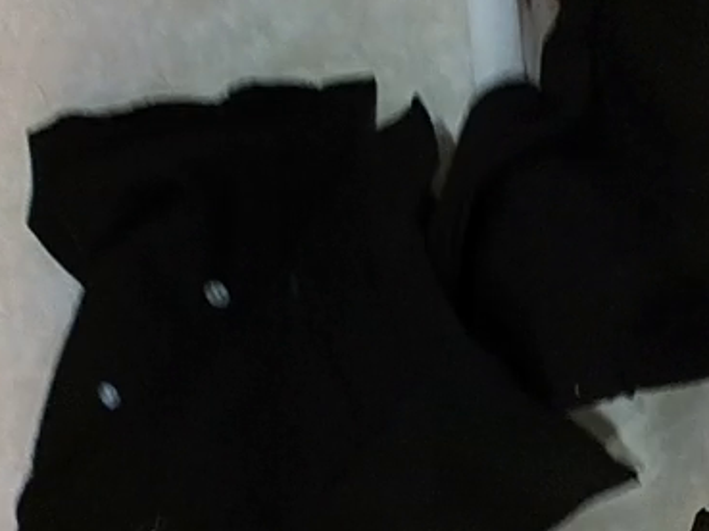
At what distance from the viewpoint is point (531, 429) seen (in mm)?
223

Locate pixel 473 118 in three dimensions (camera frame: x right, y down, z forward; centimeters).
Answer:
(3.1, -3.9, 16.8)

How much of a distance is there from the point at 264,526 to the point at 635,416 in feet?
0.60

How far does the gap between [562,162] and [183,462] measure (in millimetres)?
246

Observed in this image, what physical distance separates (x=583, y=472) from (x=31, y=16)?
45.1 cm

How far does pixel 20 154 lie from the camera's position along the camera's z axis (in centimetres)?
40.5

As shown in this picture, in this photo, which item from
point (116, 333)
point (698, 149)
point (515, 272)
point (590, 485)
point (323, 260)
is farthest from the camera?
point (116, 333)

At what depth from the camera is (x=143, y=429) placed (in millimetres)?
330

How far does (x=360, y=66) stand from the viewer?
0.33 meters

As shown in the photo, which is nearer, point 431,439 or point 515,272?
point 515,272

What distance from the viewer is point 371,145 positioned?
0.30m

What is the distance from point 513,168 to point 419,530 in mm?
170

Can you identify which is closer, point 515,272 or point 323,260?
point 515,272

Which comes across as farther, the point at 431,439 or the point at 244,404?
the point at 244,404

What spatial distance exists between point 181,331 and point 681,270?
0.808 feet

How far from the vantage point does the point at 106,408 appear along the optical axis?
1.102 ft

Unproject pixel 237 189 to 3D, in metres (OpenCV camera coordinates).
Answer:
(-0.055, -0.035, 0.304)

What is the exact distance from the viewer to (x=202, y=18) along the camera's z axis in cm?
36.6

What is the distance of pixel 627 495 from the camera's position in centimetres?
27.9

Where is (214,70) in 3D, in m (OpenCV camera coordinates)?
(-0.082, -0.110, 0.360)

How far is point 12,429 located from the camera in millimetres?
393

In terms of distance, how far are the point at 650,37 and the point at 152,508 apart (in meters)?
0.31

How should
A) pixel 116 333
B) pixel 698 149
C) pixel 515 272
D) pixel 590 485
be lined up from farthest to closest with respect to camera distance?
1. pixel 116 333
2. pixel 590 485
3. pixel 515 272
4. pixel 698 149
